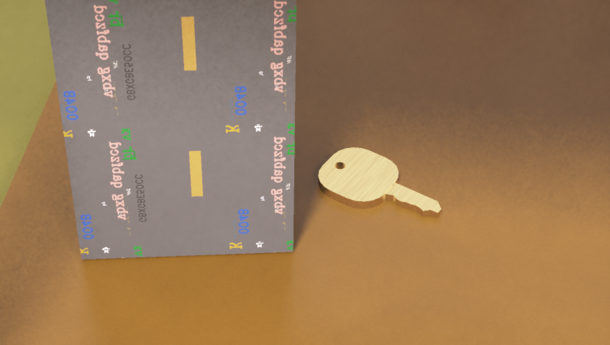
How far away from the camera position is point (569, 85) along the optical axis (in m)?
0.534

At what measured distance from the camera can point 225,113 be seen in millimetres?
416

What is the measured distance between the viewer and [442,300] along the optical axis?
0.445m

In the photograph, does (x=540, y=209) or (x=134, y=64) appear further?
(x=540, y=209)

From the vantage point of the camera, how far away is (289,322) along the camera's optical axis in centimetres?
43.6

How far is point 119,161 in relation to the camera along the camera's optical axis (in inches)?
16.79

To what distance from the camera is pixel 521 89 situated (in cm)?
53.1

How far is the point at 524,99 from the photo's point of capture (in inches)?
20.72

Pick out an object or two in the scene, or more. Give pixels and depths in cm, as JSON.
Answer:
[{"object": "key", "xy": [369, 182], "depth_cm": 48.2}]

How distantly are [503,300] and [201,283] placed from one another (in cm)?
10.3

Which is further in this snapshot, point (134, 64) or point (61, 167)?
point (61, 167)

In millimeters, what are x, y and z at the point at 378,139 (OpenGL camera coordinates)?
(28, 13, -507)

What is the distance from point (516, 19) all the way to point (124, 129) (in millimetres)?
218

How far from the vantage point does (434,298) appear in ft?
1.461

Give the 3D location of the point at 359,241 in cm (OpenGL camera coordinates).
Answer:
(1.9, -2.4, -46.5)

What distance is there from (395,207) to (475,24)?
0.400 ft

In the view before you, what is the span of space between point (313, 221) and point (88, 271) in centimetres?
8.2

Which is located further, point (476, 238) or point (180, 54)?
point (476, 238)
